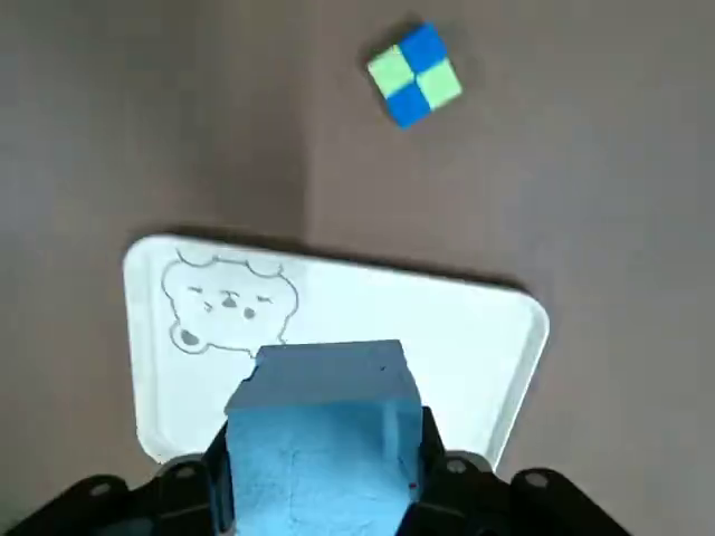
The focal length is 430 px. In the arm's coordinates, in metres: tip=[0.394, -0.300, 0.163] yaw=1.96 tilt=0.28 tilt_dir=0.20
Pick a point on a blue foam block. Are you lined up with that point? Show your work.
Blue foam block: at (324, 430)
Going straight down, the gripper lands at: (335, 421)
Error right in the picture ≈ 0.001 m
Error up in the picture ≈ 0.023 m (measured in the arm's xy plane; from this camera angle, the point appears below the landing spot)
Picture right, in the arm's axes = (cos(yaw), sin(yaw)) = (cos(1.96), sin(1.96)) = (-0.379, 0.925)
Picture up, in the arm's axes = (-sin(yaw), cos(yaw)) = (-0.925, -0.379)
Move = error right × picture right + error up × picture up = 0.001 × (-0.379, 0.925) + 0.023 × (-0.925, -0.379) = (-0.022, -0.008) m
New position = tip + move = (0.394, -0.300) + (-0.022, -0.008) = (0.372, -0.308) m
Length of the move = √((-0.022)² + (-0.008)²) = 0.023 m
Lined up (within 0.02 m)? 0.023 ≥ 0.02, so no
